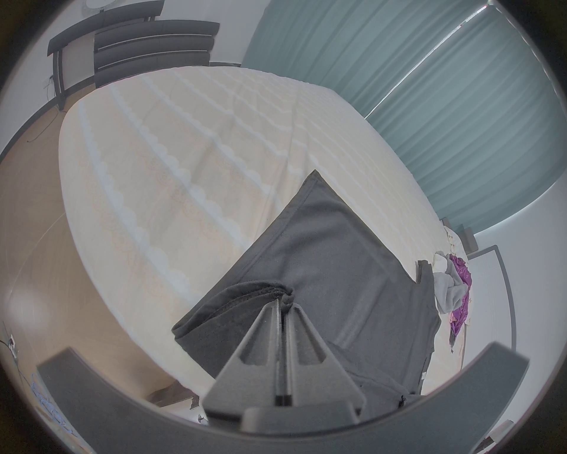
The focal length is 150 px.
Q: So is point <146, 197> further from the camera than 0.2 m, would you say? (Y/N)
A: N
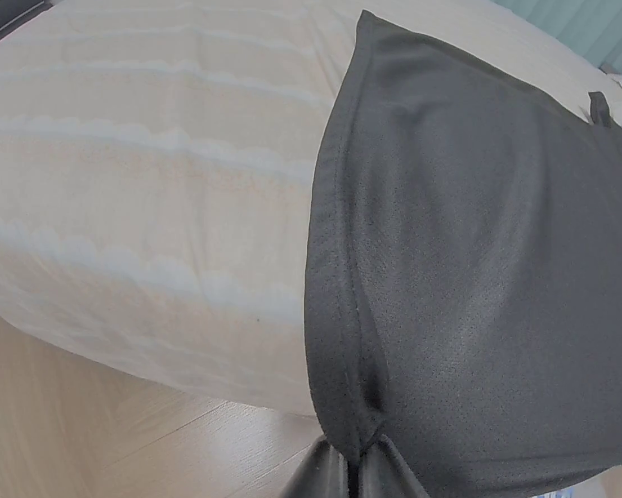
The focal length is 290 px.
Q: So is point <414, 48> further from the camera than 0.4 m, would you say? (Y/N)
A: N
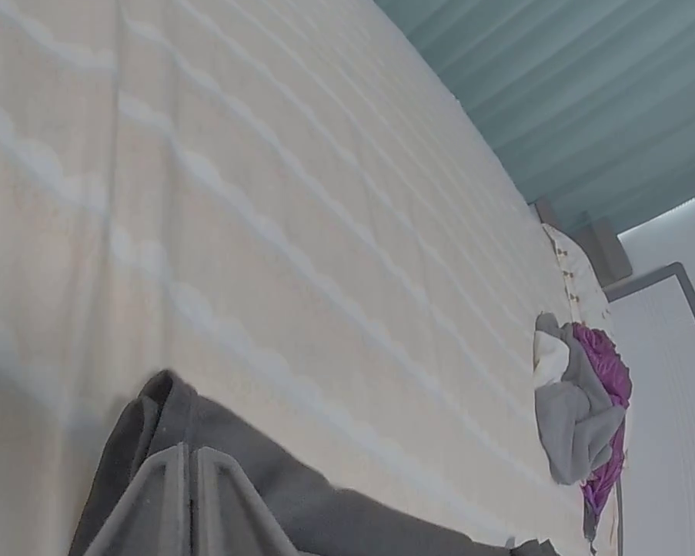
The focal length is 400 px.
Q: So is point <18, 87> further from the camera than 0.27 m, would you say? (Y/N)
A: N
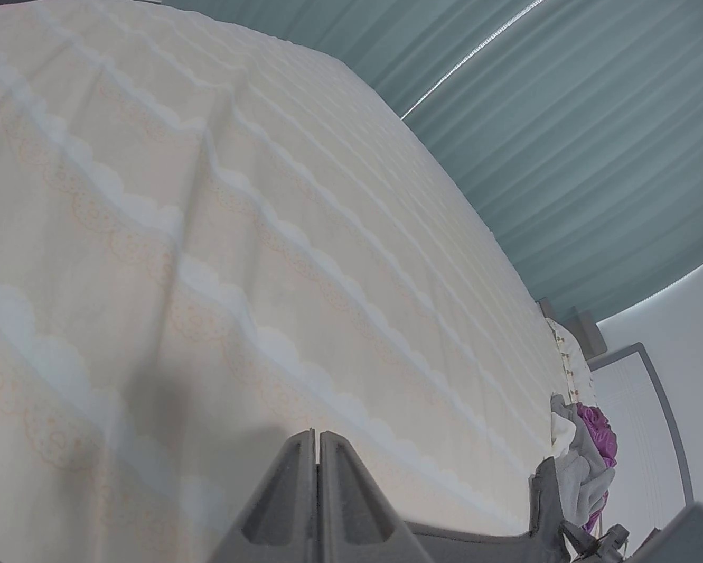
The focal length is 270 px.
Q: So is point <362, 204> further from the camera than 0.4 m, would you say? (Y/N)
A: N
